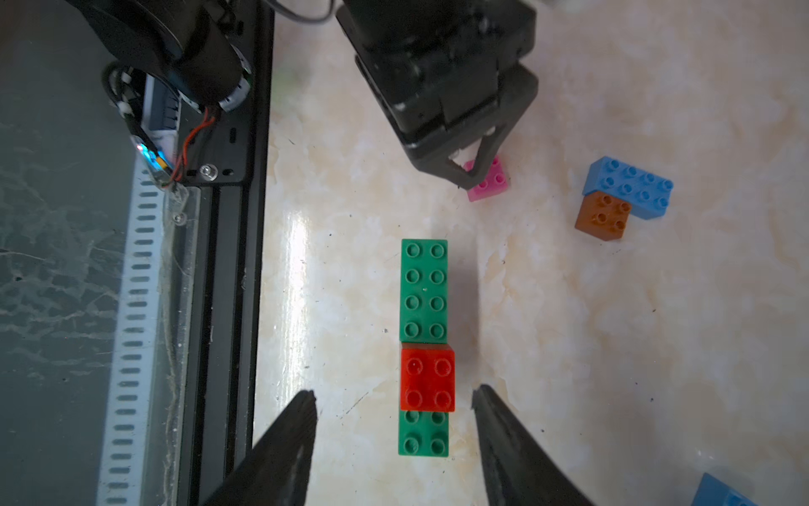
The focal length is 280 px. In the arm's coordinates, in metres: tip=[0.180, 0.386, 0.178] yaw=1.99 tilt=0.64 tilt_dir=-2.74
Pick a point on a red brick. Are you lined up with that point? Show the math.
Red brick: at (427, 379)
Spot straight below the gripper: (394, 340)
Offset right in the image ≈ 0.018 m
Offset up in the image ≈ -0.008 m
Image right, in the arm's axes = (cos(yaw), sin(yaw)) = (cos(1.99), sin(1.99)) = (-0.407, 0.913)
Image up, in the arm's axes = (-sin(yaw), cos(yaw)) = (-0.913, -0.407)
Move = offset right × image right + offset up × image up = 0.018 × (-0.407, 0.913) + (-0.008) × (-0.913, -0.407) = (0.000, 0.020) m
Goal = tip + move = (0.180, 0.386) + (0.000, 0.020) = (0.180, 0.406) m
Distance to move = √(0.000² + 0.020²) = 0.02000 m
Lined up (within 0.02 m)? 0.02000 ≥ 0.02, so no
